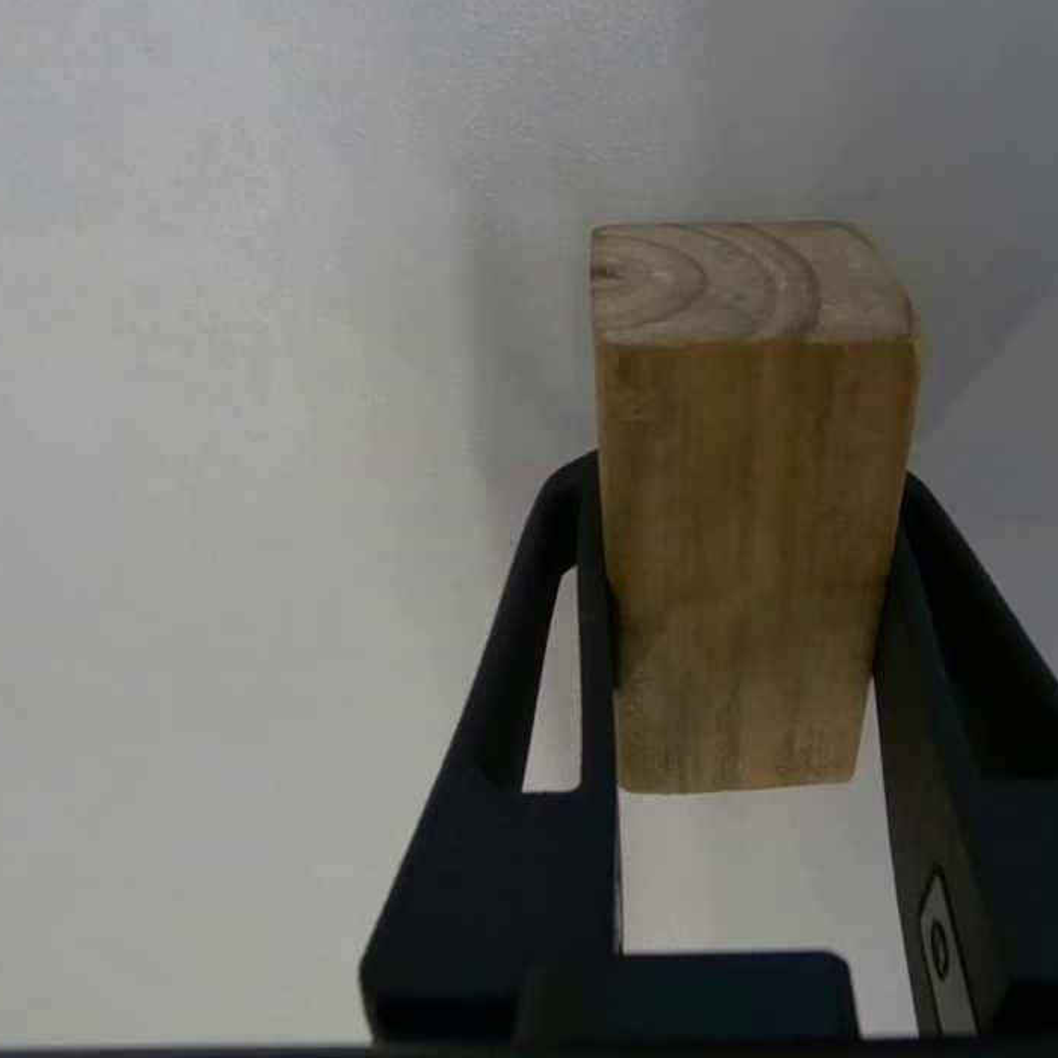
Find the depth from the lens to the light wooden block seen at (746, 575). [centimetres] 9.6 cm
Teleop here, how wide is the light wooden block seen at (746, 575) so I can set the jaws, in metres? 0.028 m
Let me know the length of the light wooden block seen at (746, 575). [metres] 0.063 m
